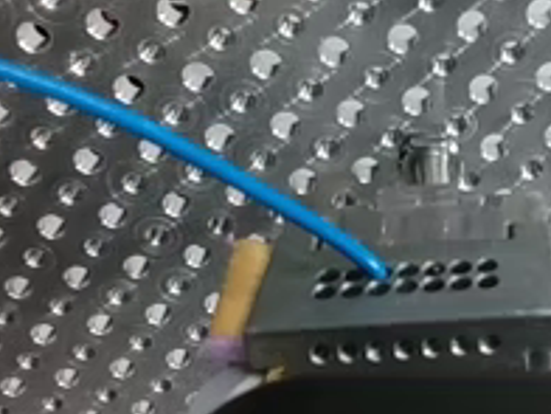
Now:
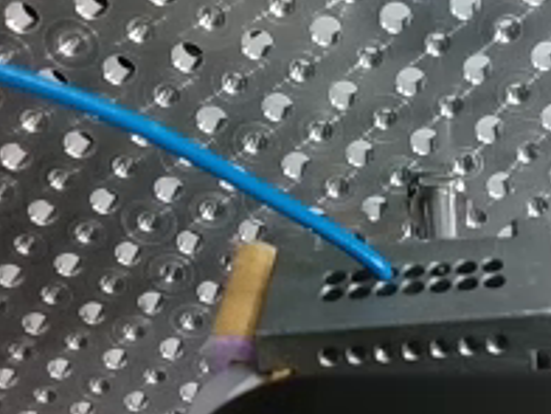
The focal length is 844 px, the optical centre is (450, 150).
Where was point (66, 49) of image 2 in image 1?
[48, 2]
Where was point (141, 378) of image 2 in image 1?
[127, 345]
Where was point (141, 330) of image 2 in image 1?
[127, 296]
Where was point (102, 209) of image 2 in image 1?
[86, 170]
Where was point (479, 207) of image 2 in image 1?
[472, 169]
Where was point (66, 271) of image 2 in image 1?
[49, 234]
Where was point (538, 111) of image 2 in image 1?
[533, 70]
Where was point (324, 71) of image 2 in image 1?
[314, 27]
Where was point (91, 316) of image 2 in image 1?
[75, 280]
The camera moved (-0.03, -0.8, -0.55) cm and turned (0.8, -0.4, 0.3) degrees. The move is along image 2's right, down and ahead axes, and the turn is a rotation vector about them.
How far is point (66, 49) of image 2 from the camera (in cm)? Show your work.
Match in image 1: (48, 2)
Lens distortion: small
Corrected for the turn = (48, 2) rotated by (-0.8, 0.4, -0.3) degrees = (55, 17)
Parallax in y = 17 - 49 = -32 px
Pixels from centre = 17 - 150 = -133 px
Depth = (focal length * move down - pixels from centre * move ahead) / parallax = (844 * (-0.8) - (-133) * (-0.55)) / (-32) = (-675.2 - 73.15) / (-32) = -748.35 / (-32) = 23.4 cm
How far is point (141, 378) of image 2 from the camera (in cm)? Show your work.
Match in image 1: (127, 345)
Lens distortion: small
Corrected for the turn = (127, 345) rotated by (-0.8, 0.4, -0.3) degrees = (134, 359)
Parallax in y = 359 - 378 = -19 px
Pixels from centre = 359 - 150 = 209 px
Depth = (focal length * move down - pixels from centre * move ahead) / parallax = (844 * (-0.8) - 209 * (-0.55)) / (-19) = (-675.2 - (-114.95)) / (-19) = -560.25 / (-19) = 29.5 cm
